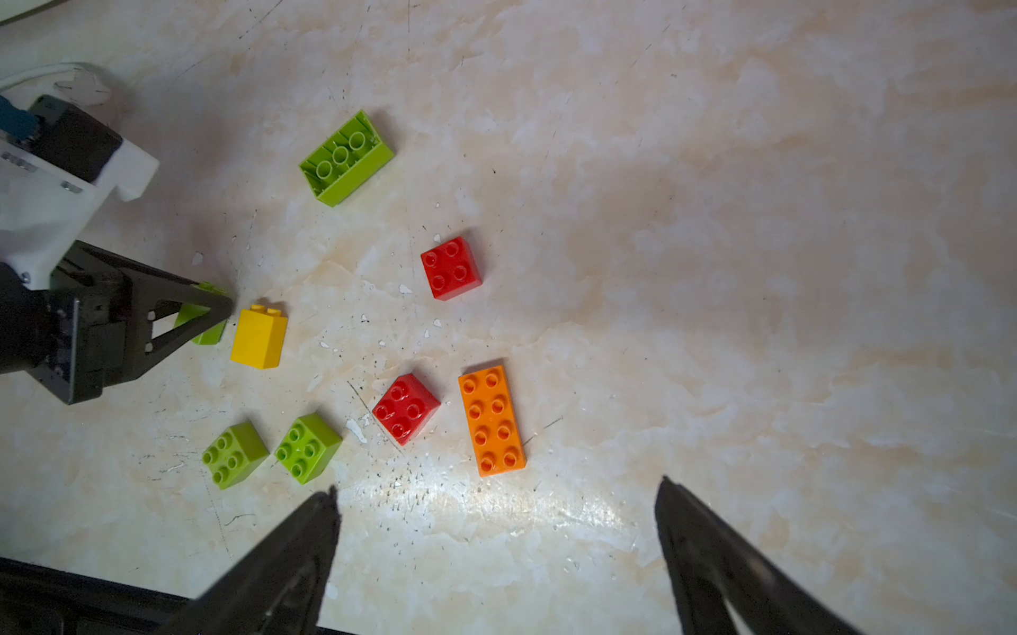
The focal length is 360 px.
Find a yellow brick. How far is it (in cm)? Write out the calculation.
Position in the image: (262, 323)
Opposite edges: (253, 366), (266, 309)
Size in pixels = √((266 - 253)² + (366 - 309)²) = 58 px
True size ≈ 4.2 cm
Distance = focal length · true size / size in pixels = 360 · 4.2 / 58 = 26.1 cm
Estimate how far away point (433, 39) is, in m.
0.28
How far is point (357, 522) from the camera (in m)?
0.26
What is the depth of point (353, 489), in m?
0.27
